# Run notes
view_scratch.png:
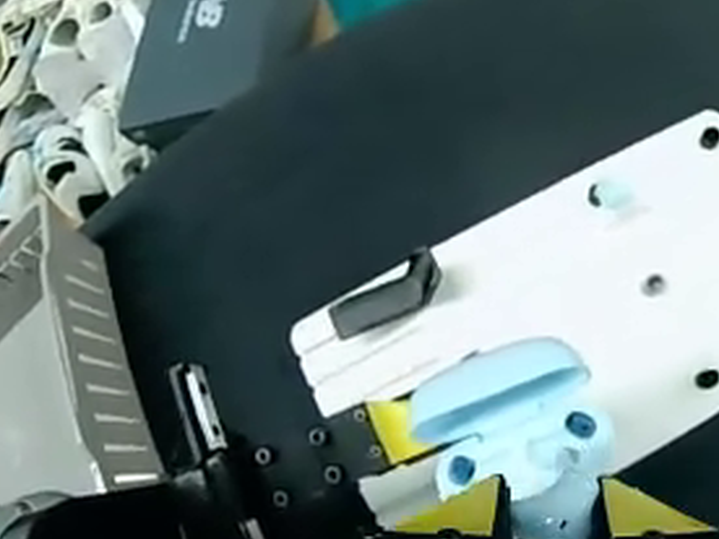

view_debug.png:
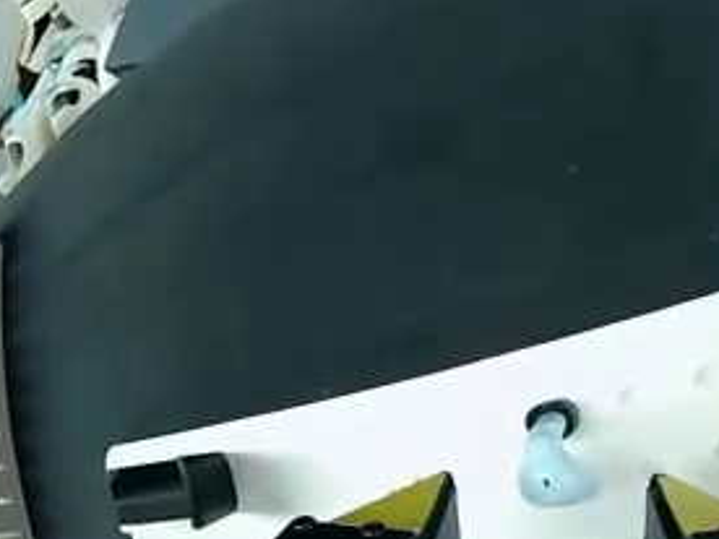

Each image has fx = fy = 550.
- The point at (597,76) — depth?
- 14.7 cm
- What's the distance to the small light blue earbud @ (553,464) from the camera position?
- 10.4 cm
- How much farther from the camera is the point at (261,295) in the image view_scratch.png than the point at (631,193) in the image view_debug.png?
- 22.2 cm
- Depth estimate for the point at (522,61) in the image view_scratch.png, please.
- 33.5 cm
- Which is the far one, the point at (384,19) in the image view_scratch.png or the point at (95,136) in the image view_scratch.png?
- the point at (95,136) in the image view_scratch.png
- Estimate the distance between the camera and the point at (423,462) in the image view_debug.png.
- 14.8 cm
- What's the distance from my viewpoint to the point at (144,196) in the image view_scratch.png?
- 42.3 cm
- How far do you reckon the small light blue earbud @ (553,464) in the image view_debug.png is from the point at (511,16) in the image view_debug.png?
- 14.1 cm
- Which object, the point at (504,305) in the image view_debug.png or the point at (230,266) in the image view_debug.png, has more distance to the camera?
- the point at (230,266) in the image view_debug.png
